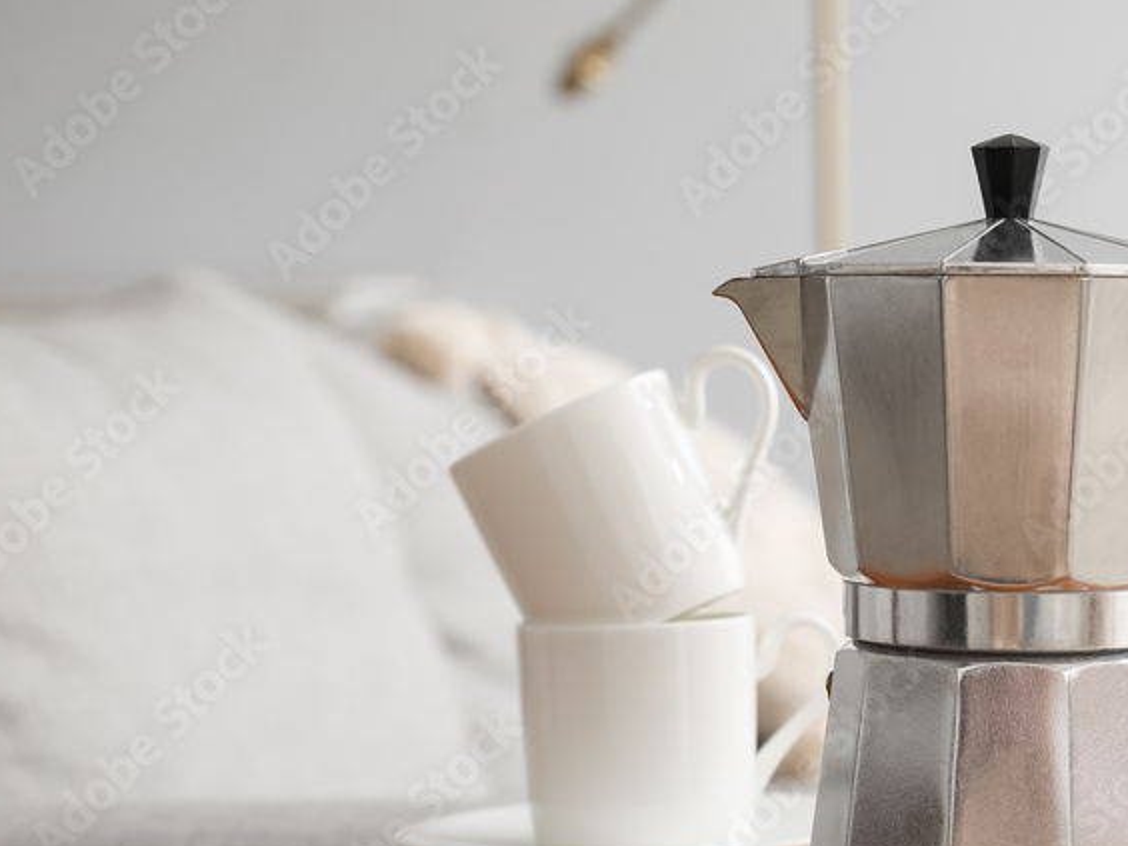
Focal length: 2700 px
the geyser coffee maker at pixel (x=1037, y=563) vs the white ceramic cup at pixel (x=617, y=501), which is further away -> The white ceramic cup
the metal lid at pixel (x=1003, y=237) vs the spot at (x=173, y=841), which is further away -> The spot at (x=173, y=841)
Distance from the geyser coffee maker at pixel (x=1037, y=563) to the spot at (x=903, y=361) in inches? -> 2.5 inches
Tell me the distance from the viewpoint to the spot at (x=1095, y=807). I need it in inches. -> 27.7 inches
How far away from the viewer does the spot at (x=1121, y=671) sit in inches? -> 27.9 inches
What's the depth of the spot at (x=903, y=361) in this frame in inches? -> 27.5 inches
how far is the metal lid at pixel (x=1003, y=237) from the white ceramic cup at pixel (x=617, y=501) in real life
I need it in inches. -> 6.8 inches
